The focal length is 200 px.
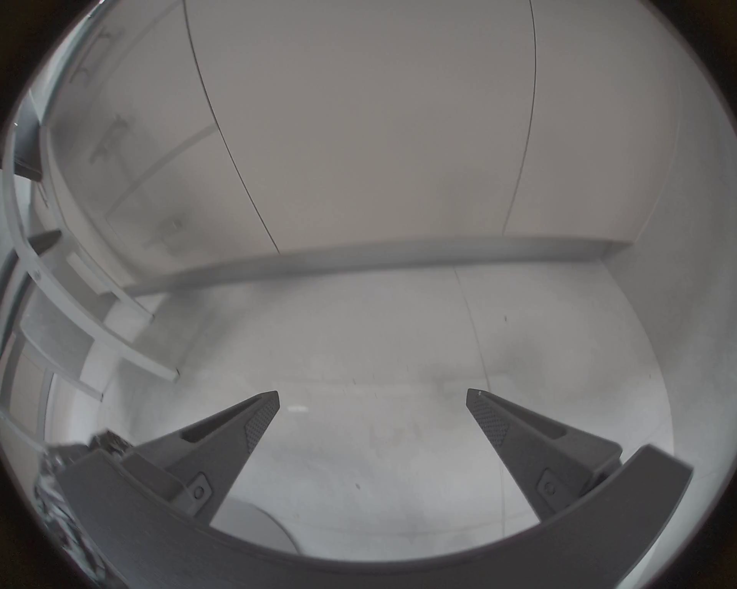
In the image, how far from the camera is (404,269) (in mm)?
423

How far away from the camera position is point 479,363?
27.2cm

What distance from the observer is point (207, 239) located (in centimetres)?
30.5

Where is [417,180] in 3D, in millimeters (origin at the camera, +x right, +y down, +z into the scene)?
(63, -148, 231)

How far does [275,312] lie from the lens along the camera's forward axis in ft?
1.291

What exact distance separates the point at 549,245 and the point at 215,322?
2.617 feet

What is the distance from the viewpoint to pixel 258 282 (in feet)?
1.528

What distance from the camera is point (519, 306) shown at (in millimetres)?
322

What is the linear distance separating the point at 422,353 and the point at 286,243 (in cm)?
28.8

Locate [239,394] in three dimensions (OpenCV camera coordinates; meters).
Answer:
(-0.223, 0.173, 0.285)

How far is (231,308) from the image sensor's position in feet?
1.381

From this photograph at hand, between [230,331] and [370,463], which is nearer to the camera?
[370,463]

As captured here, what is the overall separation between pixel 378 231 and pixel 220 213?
0.264 meters

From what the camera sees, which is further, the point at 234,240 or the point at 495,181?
the point at 234,240

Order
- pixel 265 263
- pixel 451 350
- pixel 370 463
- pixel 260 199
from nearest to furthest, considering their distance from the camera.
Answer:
1. pixel 370 463
2. pixel 260 199
3. pixel 451 350
4. pixel 265 263

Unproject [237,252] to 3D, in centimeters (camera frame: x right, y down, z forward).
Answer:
(-25.0, -7.9, 33.4)

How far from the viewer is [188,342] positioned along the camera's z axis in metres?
0.369

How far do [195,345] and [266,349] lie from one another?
215 mm

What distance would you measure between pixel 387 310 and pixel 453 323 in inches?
4.72

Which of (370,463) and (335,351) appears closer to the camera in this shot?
(370,463)

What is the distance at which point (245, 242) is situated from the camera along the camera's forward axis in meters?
0.315

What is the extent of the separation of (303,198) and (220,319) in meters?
0.356

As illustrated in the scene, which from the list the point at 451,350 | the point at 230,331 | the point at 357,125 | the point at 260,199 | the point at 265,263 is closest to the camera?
the point at 357,125
